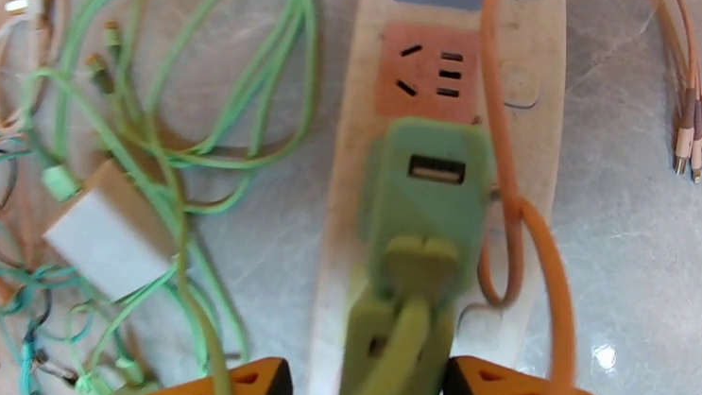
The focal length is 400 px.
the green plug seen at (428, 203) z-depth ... 3 inches
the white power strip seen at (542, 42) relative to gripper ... Right 2 inches; up 3 inches; forward 3 inches
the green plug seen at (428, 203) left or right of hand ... Right
